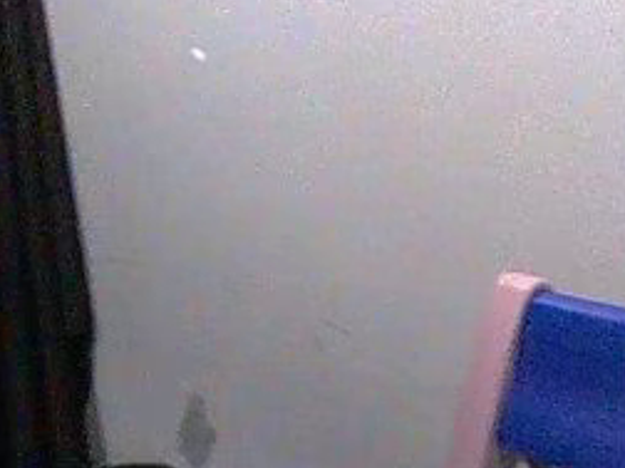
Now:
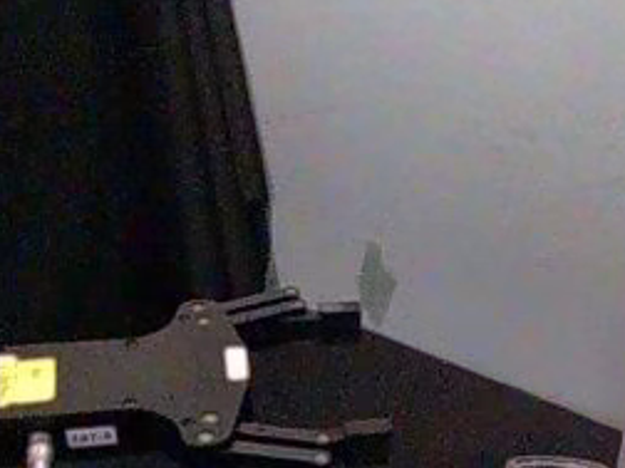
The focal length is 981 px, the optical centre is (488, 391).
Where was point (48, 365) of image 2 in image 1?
out of view
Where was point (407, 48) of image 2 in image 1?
[236, 228]
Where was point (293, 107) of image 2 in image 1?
[122, 256]
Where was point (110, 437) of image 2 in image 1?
out of view
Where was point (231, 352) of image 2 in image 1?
out of view
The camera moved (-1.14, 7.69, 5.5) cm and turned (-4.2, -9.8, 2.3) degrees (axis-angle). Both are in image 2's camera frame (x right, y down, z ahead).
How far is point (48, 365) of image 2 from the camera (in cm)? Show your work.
Same point in image 1: out of view, so can't triangulate
Depth by eye ~ 37.4 cm
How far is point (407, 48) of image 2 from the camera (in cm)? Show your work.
Same point in image 1: (236, 228)
Lens distortion: small
Corrected for the turn = (236, 228) rotated by (4.2, 9.8, -2.3) degrees = (399, 166)
Parallax in y = 166 - 48 = 118 px
Pixels from centre = 166 - 391 = -225 px
Depth = (focal length * move down - pixels from centre * move ahead) / parallax = (981 * 7.69 - (-225) * 5.5) / 118 = (7543.89 - (-1237.5)) / 118 = 8781.39 / 118 = 74.4 cm
